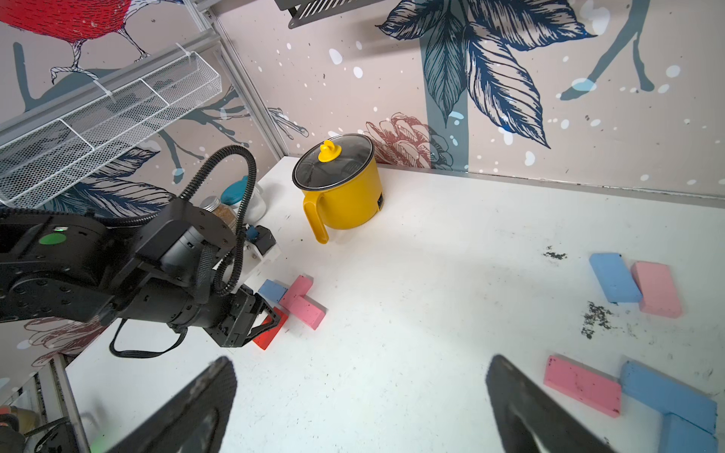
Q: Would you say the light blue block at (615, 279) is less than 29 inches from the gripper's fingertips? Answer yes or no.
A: yes
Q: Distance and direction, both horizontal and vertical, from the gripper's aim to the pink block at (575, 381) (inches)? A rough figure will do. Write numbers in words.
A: nine inches to the right / seven inches down
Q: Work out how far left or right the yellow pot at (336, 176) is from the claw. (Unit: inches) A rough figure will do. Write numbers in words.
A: two inches to the left
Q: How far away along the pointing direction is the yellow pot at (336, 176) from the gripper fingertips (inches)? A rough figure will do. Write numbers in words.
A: fifteen inches
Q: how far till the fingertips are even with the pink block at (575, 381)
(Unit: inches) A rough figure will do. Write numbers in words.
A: four inches
